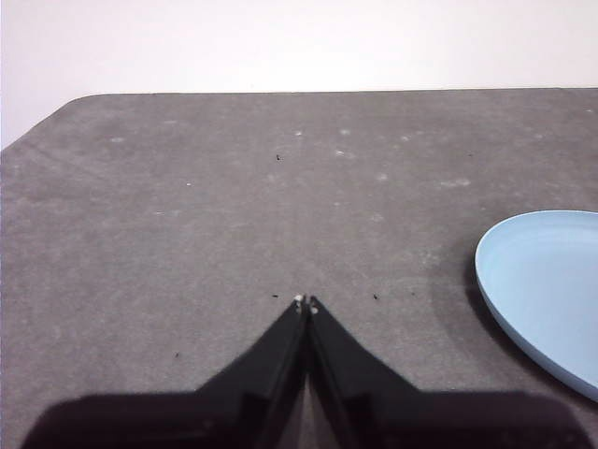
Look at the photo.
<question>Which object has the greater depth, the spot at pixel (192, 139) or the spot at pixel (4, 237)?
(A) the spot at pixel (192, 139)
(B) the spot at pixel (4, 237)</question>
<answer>A</answer>
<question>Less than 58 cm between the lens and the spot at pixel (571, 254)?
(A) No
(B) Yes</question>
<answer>B</answer>
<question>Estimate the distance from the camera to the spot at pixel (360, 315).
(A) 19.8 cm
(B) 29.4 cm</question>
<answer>B</answer>
